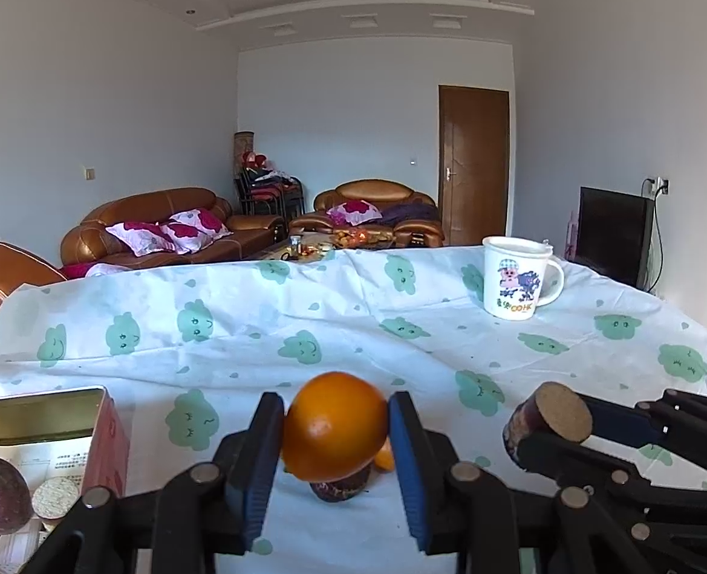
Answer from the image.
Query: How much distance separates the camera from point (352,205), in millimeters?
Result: 3753 mm
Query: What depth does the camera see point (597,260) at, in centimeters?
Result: 170.5 cm
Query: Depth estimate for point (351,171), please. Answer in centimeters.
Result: 438.8 cm
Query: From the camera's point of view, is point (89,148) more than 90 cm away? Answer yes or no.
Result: yes
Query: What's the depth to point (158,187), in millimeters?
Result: 3118 mm
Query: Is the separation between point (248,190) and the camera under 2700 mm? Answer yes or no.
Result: no
